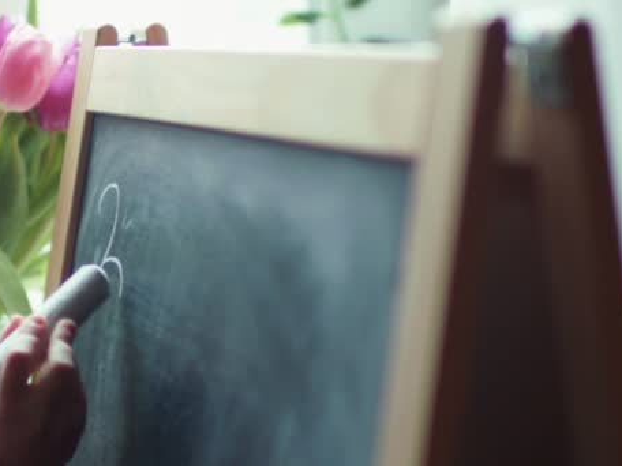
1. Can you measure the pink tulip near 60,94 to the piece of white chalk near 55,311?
10.1 in
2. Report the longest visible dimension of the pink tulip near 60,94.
2.6 in
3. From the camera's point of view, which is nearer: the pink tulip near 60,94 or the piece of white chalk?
the piece of white chalk
